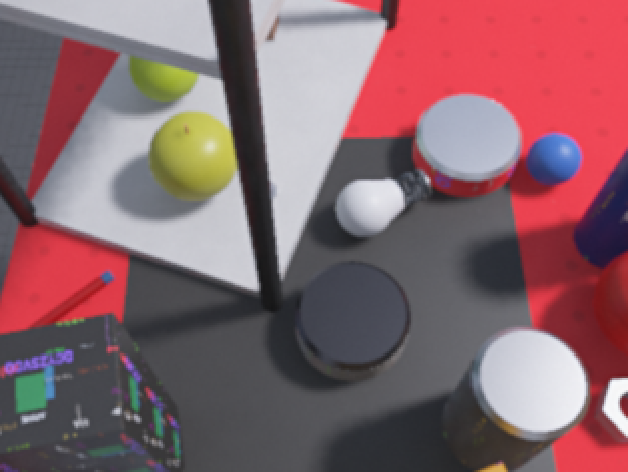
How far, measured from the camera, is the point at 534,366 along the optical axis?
43.3cm

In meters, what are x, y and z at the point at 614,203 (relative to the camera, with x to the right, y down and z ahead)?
(0.208, -0.022, 0.527)

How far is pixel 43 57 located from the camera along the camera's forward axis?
185.9 centimetres

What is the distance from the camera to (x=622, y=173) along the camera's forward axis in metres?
0.507

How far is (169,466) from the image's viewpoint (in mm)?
456

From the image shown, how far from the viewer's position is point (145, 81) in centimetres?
61.6

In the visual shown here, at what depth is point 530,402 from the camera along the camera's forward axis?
42.3cm

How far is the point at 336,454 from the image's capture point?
528mm

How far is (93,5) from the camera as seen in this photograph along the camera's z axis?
13.80 inches

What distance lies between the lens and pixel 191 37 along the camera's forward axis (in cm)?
34.0
